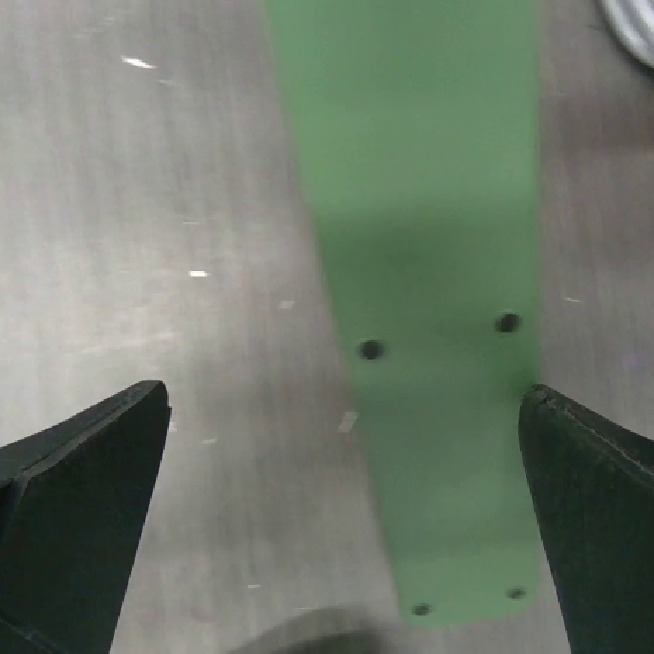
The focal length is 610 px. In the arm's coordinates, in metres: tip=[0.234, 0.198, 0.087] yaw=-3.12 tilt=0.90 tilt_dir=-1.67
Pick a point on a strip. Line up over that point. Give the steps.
Strip: pixel (422, 260)
Going straight down, the gripper lands at: (309, 376)
Error right in the picture ≈ 0.015 m
Error up in the picture ≈ 0.031 m
Picture right, in the arm's axes = (cos(yaw), sin(yaw)) = (cos(-3.12), sin(-3.12)) = (-1.000, -0.022)
Picture up, in the arm's axes = (-sin(yaw), cos(yaw)) = (0.022, -1.000)
Move = error right · picture right + error up · picture up = 0.015 · (-1.000, -0.022) + 0.031 · (0.022, -1.000) = (-0.014, -0.031) m
New position = tip + move = (0.234, 0.198) + (-0.014, -0.031) = (0.220, 0.167) m
Distance to move = √((-0.014)² + (-0.031)²) = 0.034 m
Lined up already (within 0.02 m)? 0.034 ≥ 0.02, so no
